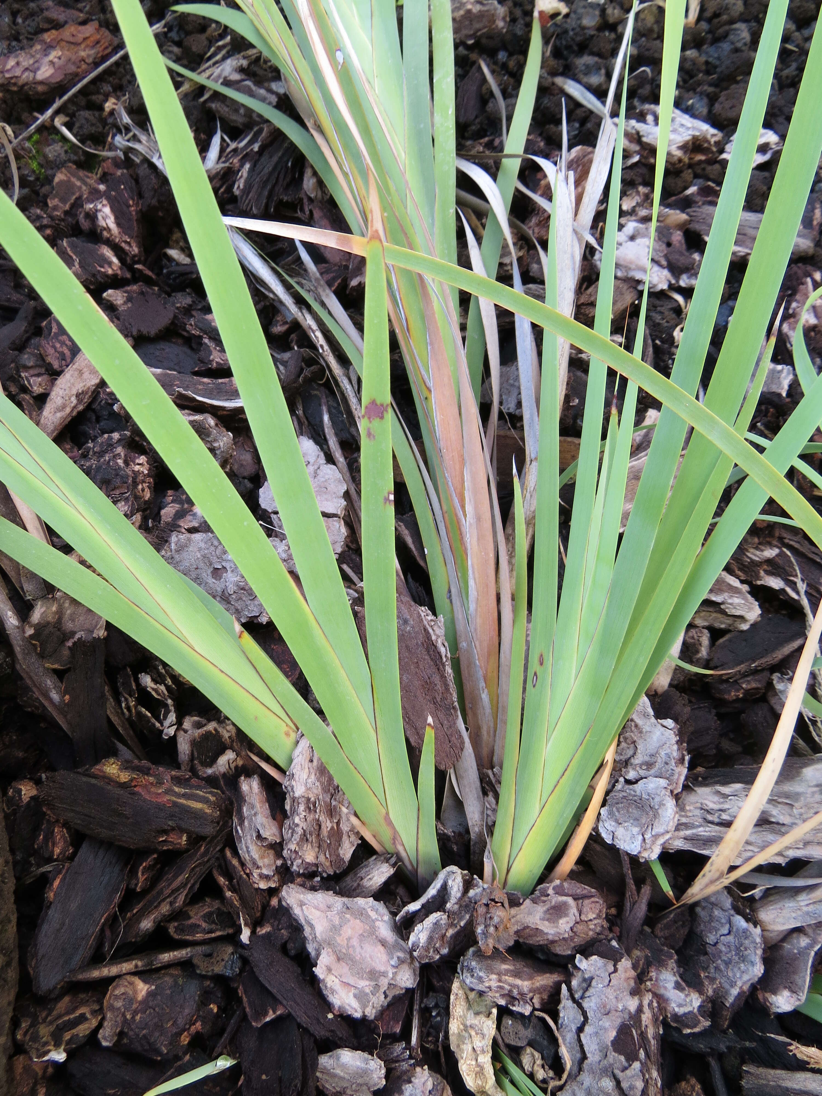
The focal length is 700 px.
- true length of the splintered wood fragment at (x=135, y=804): 7 cm.
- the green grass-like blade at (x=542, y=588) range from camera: 24 cm.
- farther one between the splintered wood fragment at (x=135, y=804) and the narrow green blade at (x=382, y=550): The splintered wood fragment.
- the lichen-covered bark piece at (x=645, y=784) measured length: 6 cm.
